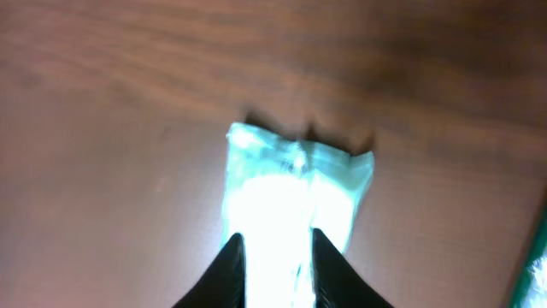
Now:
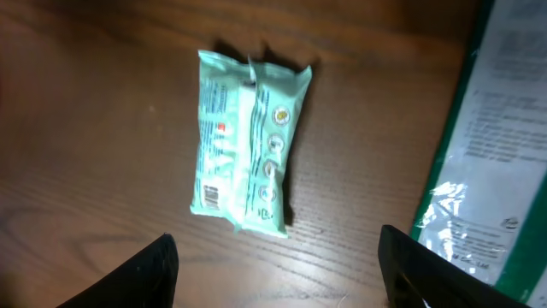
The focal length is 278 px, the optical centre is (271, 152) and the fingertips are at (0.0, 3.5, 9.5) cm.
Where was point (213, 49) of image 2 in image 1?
[245, 119]
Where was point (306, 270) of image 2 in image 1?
out of view
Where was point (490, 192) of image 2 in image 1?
out of view
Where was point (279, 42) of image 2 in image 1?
[329, 115]
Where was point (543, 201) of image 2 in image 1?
out of view
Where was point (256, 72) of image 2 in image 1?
[307, 157]
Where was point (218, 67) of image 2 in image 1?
[257, 147]
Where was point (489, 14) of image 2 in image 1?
out of view
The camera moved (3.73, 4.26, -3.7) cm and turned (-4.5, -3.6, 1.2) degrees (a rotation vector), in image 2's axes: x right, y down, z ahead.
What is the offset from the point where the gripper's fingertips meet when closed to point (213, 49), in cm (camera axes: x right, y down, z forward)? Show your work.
In image 1: (245, 119)
Lens distortion: small
Without the rotation = (245, 119) rotated by (4.5, 3.6, -1.2) degrees = (261, 97)
Shift in x = 261 - 213 = 48 px
Pixels from centre = 261 - 271 = -10 px
Depth = (focal length · move right - pixels from centre · move ahead) / shift = (278 · 3.73 - (-10) · (-3.7)) / 48 = (1036.94 - 37) / 48 = 999.94 / 48 = 20.8 cm
Right of the camera = (x - centre x) · depth / focal length = (213 - 271) · 20.8 / 278 = -4.3 cm
Down from the camera = (y - centre y) · depth / focal length = (49 - 152) · 20.8 / 278 = -7.7 cm
From the fingertips = (right, down, depth) - fingertips = (-4.3, -7.7, 20.8) - (0.0, 3.5, 9.5) = (-4.3, -11.2, 11.3) cm
Between the fingers? no
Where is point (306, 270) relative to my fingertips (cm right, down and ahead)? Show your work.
In image 1: out of view, so can't triangulate
Depth by eye ≈ 23.0 cm
Right of the camera = (x - centre x) · depth / focal length = (306 - 271) · 23.0 / 278 = 2.9 cm
Down from the camera = (y - centre y) · depth / focal length = (270 - 152) · 23.0 / 278 = 9.8 cm
From the fingertips = (right, down, depth) - fingertips = (2.9, 9.8, 23.0) - (0.0, 3.5, 9.5) = (2.9, 6.3, 13.5) cm
Between the fingers? no
